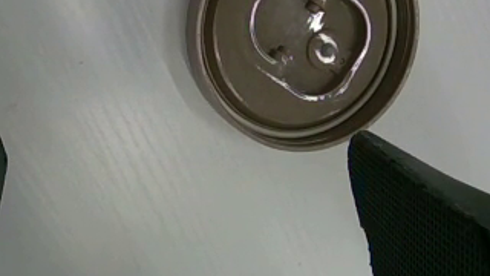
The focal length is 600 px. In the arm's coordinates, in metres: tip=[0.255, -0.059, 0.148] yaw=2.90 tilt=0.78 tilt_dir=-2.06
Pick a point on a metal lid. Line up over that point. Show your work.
Metal lid: pixel (303, 9)
Spot straight below the gripper: (107, 80)
Offset right in the picture ≈ 0.095 m
Offset up in the picture ≈ 0.032 m
Picture right, in the arm's axes = (cos(yaw), sin(yaw)) = (cos(2.90), sin(2.90)) = (-0.971, 0.239)
Picture up, in the arm's axes = (-sin(yaw), cos(yaw)) = (-0.239, -0.971)
Move = offset right · picture right + offset up · picture up = 0.095 · (-0.971, 0.239) + 0.032 · (-0.239, -0.971) = (-0.100, -0.008) m
New position = tip + move = (0.255, -0.059) + (-0.100, -0.008) = (0.155, -0.067) m
Distance to move = √((-0.100)² + (-0.008)²) = 0.100 m
Lined up before the move (within 0.02 m)? 0.100 ≥ 0.02, so no
